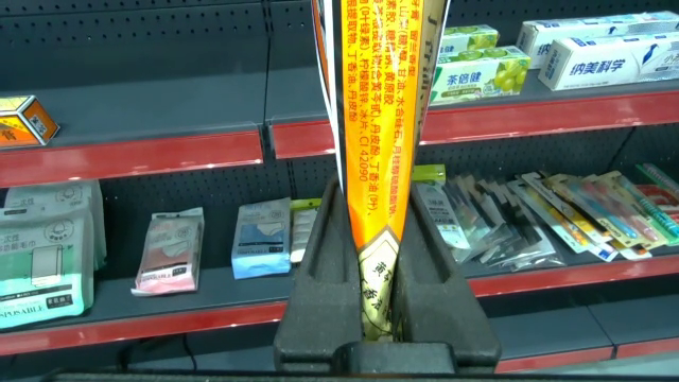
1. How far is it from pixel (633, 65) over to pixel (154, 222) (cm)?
roughly 91.2 centimeters
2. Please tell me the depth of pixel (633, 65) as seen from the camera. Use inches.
It's 18.0 inches away.
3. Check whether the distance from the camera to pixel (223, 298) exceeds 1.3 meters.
No.
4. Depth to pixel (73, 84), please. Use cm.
That's 51.5 centimeters.
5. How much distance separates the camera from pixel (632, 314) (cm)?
106.3 centimeters from the camera.
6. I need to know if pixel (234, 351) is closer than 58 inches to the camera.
Yes.
